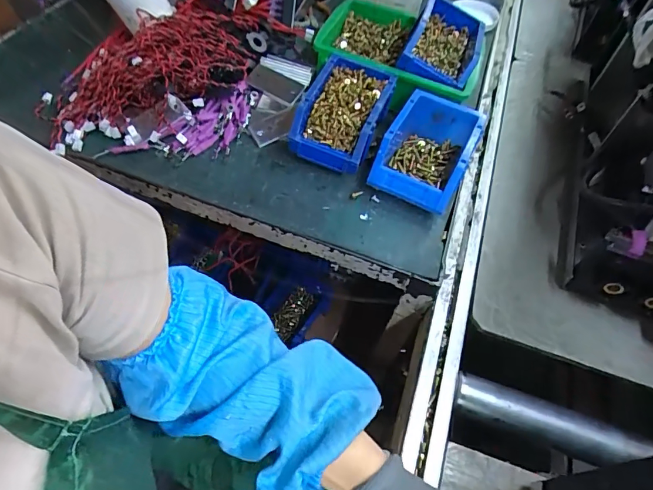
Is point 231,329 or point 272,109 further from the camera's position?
point 272,109

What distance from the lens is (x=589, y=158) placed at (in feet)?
2.10

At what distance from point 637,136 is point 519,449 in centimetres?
43.0

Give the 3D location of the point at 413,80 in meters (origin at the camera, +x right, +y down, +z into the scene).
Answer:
(0.127, -0.242, 0.616)

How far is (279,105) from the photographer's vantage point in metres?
0.63

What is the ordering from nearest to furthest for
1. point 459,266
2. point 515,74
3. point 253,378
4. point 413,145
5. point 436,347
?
point 253,378 < point 436,347 < point 459,266 < point 413,145 < point 515,74

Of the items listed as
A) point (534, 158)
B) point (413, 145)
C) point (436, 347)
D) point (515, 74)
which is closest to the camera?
point (436, 347)

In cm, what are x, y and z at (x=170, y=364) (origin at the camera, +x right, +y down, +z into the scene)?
(-11.0, 8.4, 29.4)

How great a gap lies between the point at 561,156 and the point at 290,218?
1.541 ft

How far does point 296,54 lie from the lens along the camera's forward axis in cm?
72.7

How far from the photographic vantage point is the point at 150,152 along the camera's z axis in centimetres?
57.1

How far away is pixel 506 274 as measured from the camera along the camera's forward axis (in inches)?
21.77

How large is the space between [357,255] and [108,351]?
314 millimetres

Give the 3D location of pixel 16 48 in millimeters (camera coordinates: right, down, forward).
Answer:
(-489, -310, 662)

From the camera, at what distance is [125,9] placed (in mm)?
625

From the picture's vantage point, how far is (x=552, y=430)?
0.46 meters

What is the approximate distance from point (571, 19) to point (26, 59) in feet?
3.77

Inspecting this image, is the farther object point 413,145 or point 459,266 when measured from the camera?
point 413,145

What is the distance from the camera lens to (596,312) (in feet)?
1.71

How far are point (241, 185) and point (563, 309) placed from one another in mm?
440

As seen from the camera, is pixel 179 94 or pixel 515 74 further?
pixel 515 74

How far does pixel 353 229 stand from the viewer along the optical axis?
0.54 meters

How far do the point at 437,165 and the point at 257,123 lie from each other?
0.27 meters
